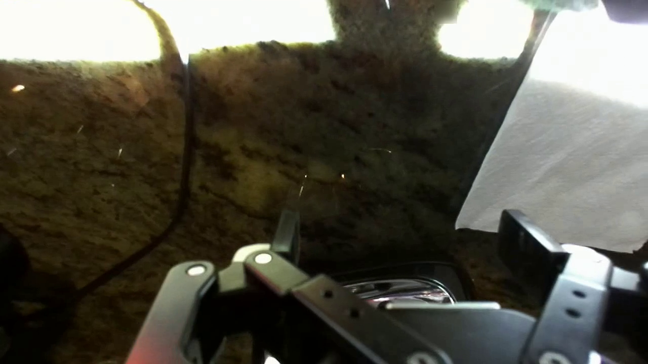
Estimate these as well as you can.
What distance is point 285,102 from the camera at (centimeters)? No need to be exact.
Approx. 22 centimeters
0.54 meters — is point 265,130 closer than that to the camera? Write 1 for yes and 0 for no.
1
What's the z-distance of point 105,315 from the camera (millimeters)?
Approx. 339 millimeters
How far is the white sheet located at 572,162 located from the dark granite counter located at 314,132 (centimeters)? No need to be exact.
Approx. 17 centimeters
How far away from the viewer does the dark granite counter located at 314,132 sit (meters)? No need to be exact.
Approx. 0.24 meters
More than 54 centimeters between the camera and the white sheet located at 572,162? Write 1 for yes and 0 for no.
0
